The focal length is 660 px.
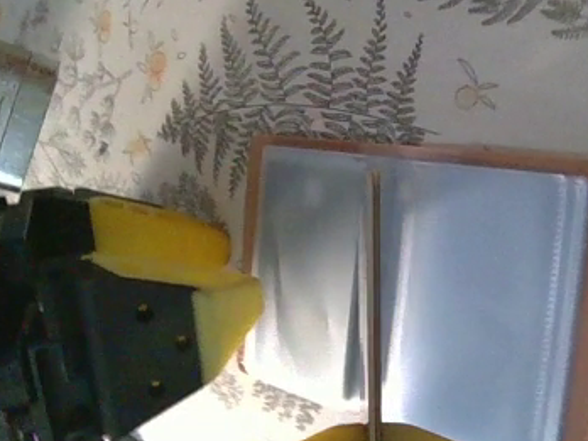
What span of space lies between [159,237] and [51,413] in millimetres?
94

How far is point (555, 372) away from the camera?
19.3 centimetres

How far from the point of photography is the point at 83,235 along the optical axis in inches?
11.21

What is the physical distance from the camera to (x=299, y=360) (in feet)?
0.852

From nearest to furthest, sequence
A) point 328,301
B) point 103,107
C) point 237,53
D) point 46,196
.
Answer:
1. point 328,301
2. point 46,196
3. point 237,53
4. point 103,107

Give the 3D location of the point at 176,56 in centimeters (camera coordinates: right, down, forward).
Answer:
(-5.7, -8.1, 33.2)

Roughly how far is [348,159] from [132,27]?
0.180 meters

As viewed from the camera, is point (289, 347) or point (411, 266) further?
point (289, 347)

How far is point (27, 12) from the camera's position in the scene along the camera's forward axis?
1.441ft

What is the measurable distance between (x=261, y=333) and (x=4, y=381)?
98mm

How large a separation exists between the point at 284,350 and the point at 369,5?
0.138m

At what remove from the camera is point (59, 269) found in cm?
22.0

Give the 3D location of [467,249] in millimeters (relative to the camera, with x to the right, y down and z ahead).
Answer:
(57, 9, 211)

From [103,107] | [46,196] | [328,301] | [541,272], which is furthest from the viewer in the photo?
[103,107]

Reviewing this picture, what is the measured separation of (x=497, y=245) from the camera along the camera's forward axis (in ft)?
0.670

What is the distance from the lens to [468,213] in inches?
8.29

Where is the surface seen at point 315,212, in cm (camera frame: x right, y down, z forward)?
(0.8, -0.3, 24.8)

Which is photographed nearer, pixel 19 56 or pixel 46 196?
pixel 19 56

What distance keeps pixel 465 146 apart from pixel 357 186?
0.132 ft

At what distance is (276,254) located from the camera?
26.6cm

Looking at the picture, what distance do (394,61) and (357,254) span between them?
73 mm

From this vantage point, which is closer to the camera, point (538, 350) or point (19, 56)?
point (538, 350)

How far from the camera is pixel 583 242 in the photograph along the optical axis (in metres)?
0.187
